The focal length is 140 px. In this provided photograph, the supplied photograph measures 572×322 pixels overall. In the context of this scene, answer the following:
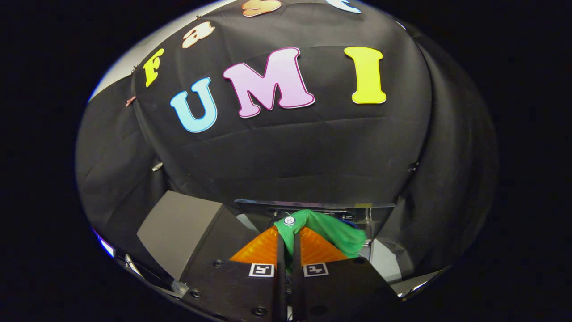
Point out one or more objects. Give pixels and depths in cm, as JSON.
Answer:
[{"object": "green garment", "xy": [333, 232], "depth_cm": 12.6}]

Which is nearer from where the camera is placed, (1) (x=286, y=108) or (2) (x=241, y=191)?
(1) (x=286, y=108)

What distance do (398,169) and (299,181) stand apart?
2.053 ft

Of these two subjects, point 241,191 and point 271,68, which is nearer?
point 271,68

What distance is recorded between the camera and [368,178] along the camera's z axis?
761mm

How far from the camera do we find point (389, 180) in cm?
74.6

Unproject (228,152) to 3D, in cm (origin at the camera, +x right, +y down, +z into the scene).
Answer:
(-36.3, -7.4, 78.8)

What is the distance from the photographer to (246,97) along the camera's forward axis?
56.0cm

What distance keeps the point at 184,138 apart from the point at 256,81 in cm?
66.2

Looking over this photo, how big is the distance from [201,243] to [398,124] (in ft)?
3.00

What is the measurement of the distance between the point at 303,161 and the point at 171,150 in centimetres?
104.7

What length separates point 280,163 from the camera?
2.564ft

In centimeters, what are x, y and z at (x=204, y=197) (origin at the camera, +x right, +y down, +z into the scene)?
(-87.3, 39.8, 123.9)

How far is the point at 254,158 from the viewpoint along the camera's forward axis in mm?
787

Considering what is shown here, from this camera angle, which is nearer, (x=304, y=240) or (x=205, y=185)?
(x=304, y=240)

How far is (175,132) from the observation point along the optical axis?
736mm

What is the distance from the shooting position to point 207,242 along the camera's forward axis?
10.66 inches

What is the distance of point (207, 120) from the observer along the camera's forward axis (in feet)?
2.16
